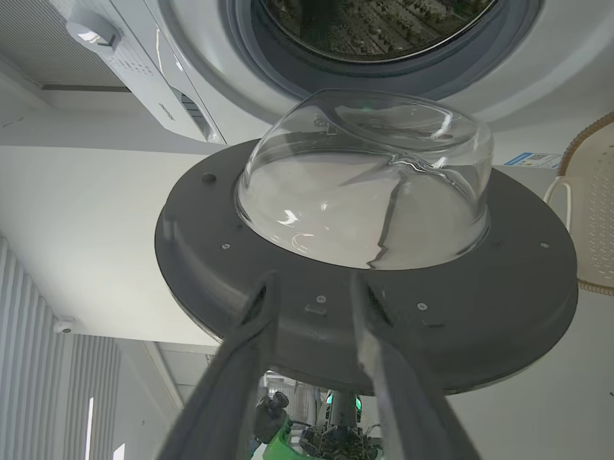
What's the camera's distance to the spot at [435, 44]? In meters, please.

0.424 meters

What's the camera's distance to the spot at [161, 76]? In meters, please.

0.428 meters

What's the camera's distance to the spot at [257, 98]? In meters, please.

0.480 meters

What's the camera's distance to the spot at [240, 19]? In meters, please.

0.328 meters

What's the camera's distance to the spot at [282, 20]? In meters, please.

0.451 meters

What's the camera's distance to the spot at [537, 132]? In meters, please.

0.492 meters

